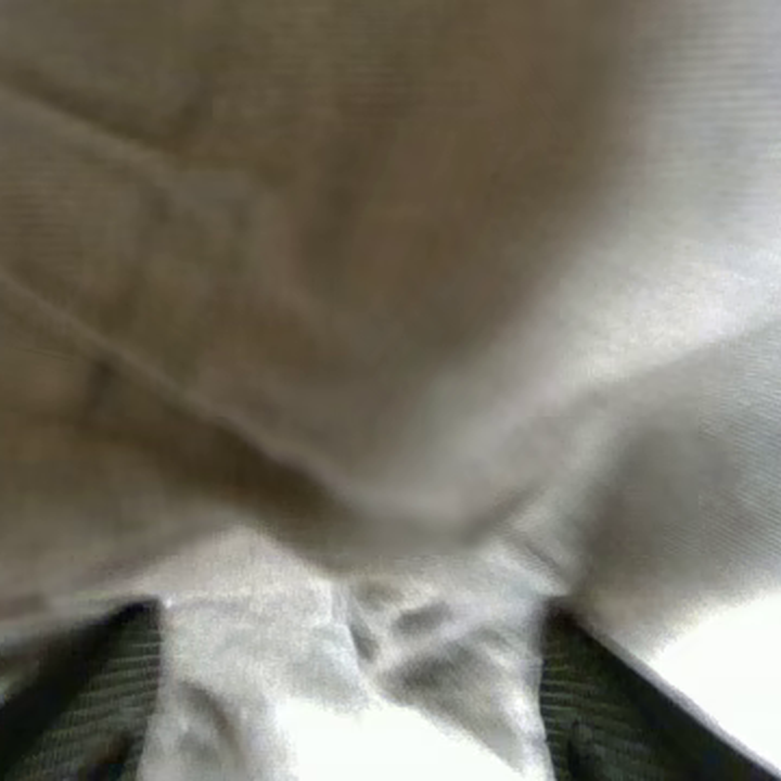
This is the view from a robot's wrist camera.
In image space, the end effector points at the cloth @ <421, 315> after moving up.
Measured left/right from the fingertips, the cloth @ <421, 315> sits 8 millimetres right.
